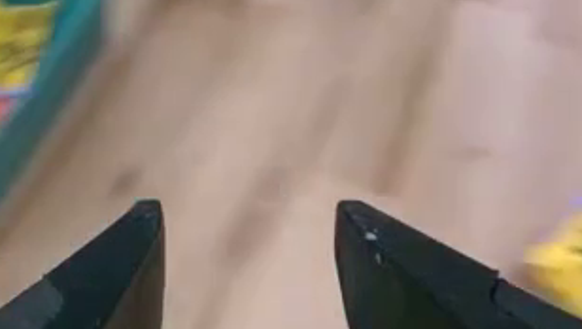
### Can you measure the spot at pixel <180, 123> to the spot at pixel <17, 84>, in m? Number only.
0.097

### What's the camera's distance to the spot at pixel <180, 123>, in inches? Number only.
13.0

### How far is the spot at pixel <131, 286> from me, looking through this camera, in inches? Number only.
2.9

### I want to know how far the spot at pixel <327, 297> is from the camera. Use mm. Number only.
283

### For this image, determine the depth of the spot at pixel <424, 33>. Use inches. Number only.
14.8

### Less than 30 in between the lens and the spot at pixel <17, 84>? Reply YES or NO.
YES.

